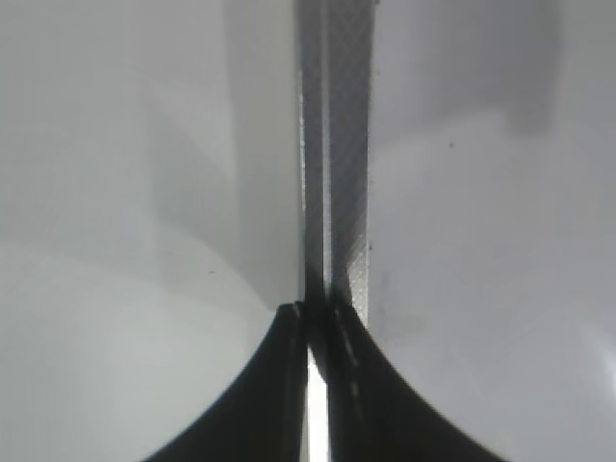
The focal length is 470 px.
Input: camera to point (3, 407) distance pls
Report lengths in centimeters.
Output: about 12.5 cm
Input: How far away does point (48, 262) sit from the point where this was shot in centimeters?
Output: about 11.6 cm
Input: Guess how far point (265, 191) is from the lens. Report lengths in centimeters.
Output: about 11.4 cm
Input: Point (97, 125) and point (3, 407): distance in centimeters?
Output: about 8.0 cm
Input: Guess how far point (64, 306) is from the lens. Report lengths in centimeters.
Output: about 11.9 cm
